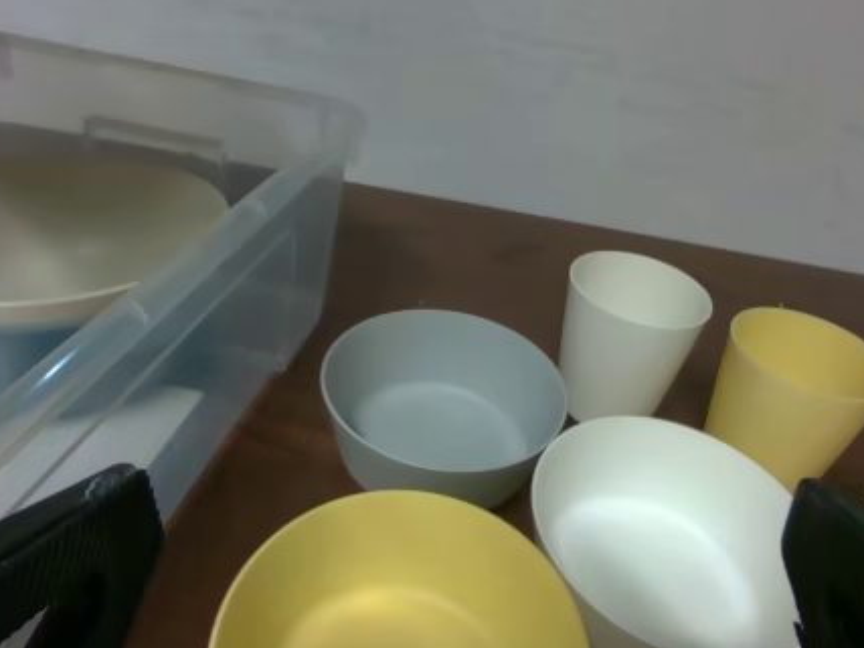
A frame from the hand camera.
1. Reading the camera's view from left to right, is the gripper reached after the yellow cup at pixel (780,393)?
no
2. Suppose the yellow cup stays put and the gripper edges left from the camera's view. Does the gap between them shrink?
no
